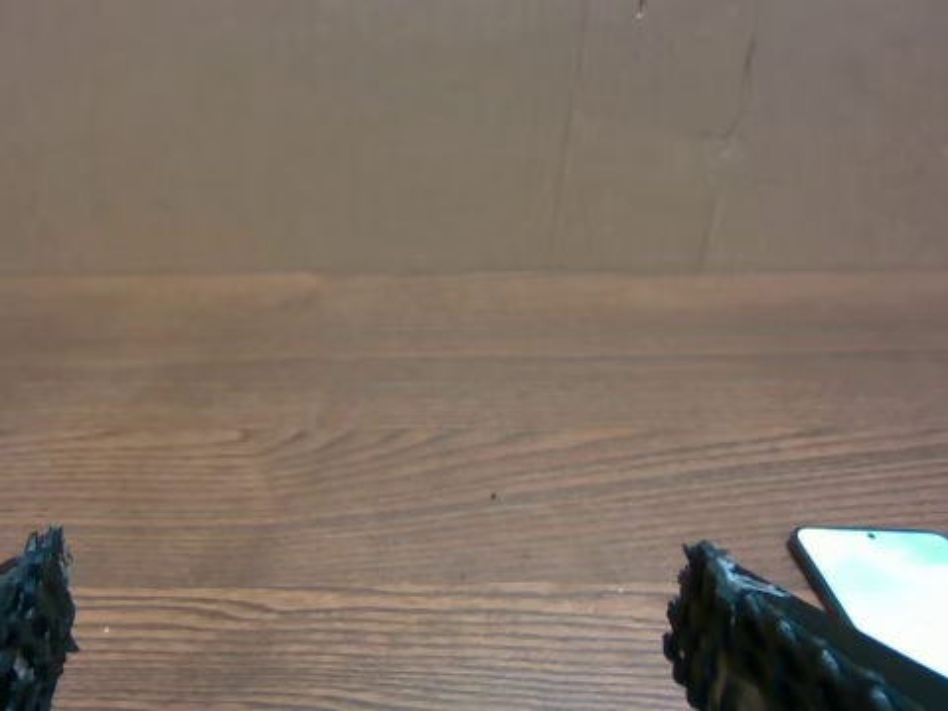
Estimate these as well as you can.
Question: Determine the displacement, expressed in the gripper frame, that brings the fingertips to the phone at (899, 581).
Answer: 23.6cm right, 14.6cm down, 14.4cm forward.

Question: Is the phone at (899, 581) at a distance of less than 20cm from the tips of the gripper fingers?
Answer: No.

